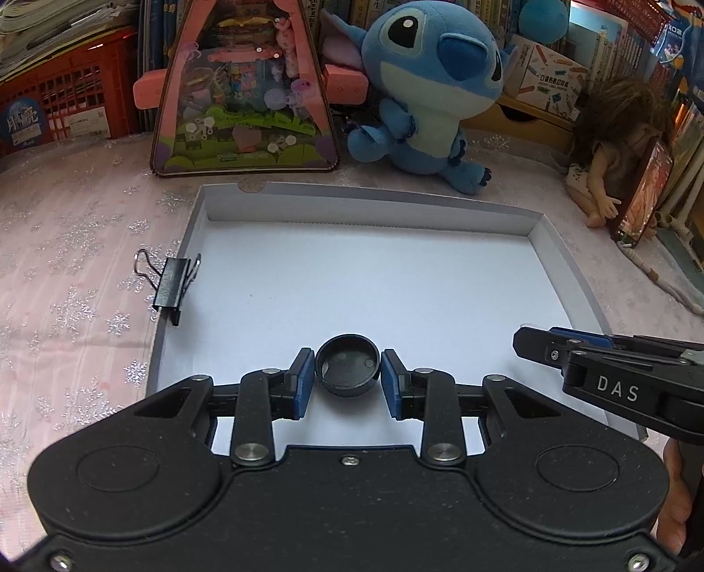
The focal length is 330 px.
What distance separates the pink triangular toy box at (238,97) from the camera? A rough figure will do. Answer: 243mm
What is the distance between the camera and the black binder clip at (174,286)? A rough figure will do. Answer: 154mm
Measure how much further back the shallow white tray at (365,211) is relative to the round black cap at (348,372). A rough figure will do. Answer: 88mm
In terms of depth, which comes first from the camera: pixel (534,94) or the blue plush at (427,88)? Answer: The blue plush at (427,88)
